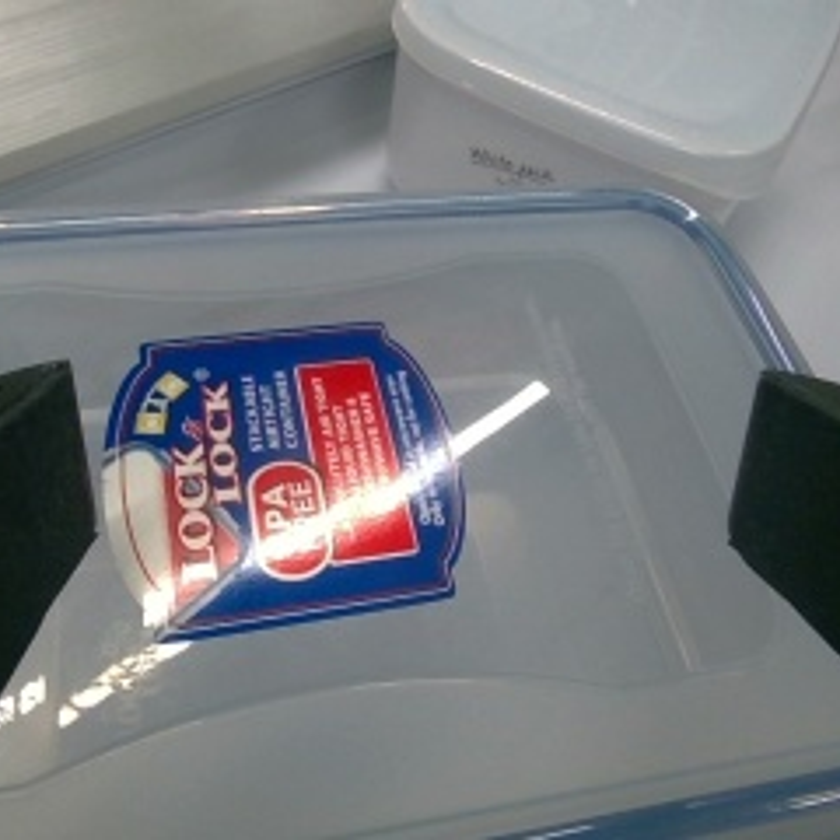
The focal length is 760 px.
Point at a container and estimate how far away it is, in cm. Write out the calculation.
Position in the image: (558, 92)
Edges: (393, 108), (803, 108)
Size in pixels = 803 - 393 = 410 px
Actual size ≈ 11.0 cm
Distance = focal length · actual size / size in pixels = 760 · 11.0 / 410 = 20.4 cm
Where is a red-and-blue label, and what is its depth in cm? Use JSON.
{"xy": [285, 491], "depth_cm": 11.6}
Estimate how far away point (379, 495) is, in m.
0.117
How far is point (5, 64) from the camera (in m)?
0.252
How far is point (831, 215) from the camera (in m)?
0.275
